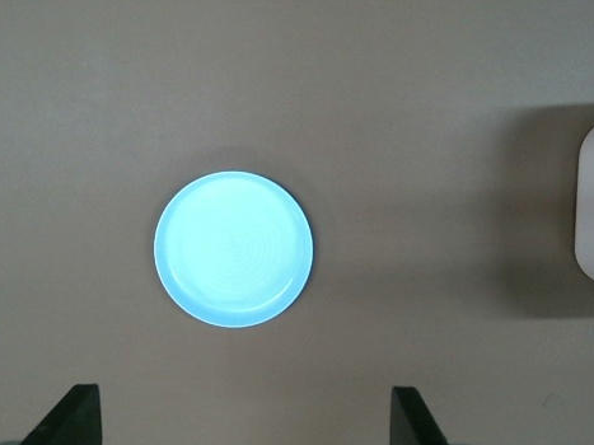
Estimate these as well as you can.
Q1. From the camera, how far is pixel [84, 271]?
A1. 0.589m

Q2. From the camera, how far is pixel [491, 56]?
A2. 0.574m

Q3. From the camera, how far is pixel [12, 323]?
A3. 0.594m

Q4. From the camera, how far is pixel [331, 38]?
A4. 0.566m

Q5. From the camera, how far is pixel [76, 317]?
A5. 0.596m

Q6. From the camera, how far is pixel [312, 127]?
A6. 0.578m

